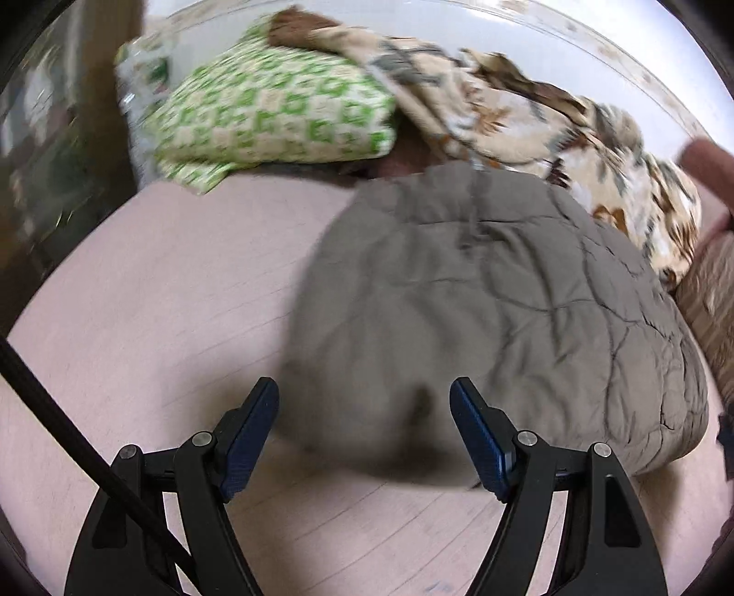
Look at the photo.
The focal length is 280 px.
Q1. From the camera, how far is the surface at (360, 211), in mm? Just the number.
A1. 257

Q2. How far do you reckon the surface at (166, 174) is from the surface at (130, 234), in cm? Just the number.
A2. 19.9

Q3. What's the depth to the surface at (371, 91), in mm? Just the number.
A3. 325

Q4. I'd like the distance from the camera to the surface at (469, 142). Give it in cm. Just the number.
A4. 36.6

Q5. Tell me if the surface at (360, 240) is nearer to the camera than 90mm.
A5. no

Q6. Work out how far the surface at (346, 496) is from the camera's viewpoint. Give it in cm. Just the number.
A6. 14.4

